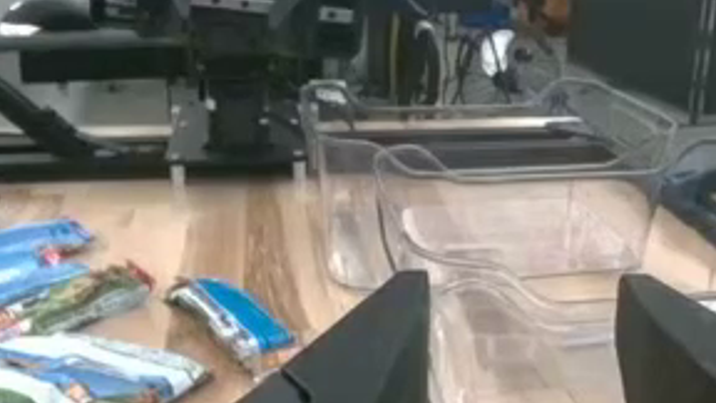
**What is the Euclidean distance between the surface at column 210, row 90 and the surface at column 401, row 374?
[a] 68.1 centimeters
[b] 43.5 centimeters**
a

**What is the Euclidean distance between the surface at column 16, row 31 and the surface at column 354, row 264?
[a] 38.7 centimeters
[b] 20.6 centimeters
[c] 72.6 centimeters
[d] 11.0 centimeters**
c

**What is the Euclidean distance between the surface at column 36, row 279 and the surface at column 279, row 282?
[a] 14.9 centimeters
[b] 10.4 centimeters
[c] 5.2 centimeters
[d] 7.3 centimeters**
a

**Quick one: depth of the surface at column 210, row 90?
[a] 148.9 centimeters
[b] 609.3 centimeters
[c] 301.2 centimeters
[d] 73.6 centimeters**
d

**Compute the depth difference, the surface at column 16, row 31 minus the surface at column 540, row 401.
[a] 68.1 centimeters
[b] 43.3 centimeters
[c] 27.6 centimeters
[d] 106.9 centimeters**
a

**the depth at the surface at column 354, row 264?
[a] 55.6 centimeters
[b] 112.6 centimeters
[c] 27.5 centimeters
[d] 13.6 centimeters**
a

